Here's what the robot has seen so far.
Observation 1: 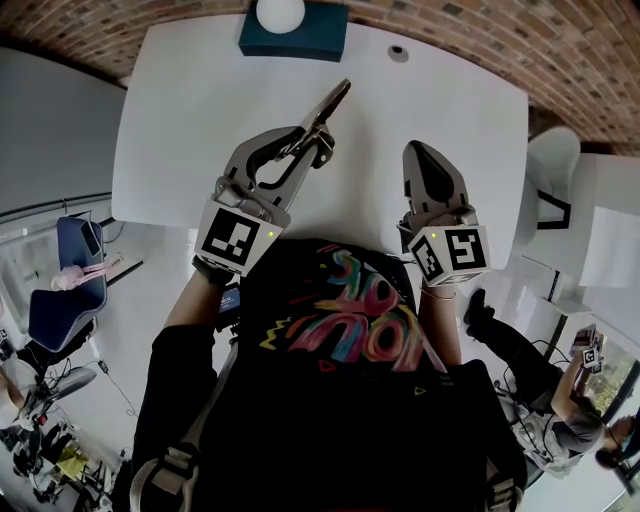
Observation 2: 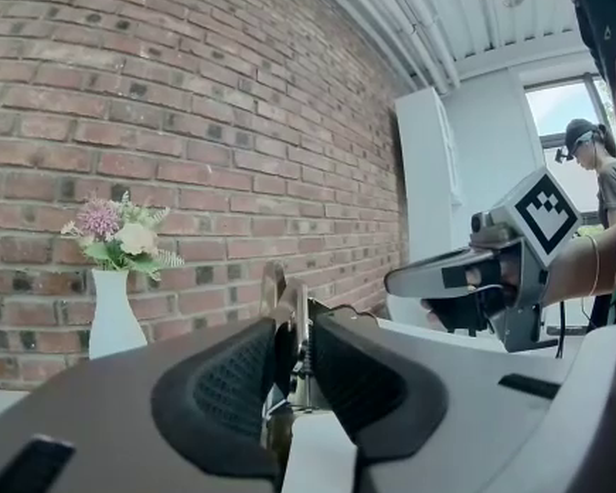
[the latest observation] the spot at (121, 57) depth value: 267 mm
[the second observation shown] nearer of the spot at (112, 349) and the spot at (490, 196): The spot at (112, 349)
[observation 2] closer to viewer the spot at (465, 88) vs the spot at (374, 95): The spot at (374, 95)
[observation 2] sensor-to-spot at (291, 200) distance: 669 mm
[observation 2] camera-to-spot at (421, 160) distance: 1171 mm
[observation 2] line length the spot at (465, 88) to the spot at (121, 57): 3289 mm
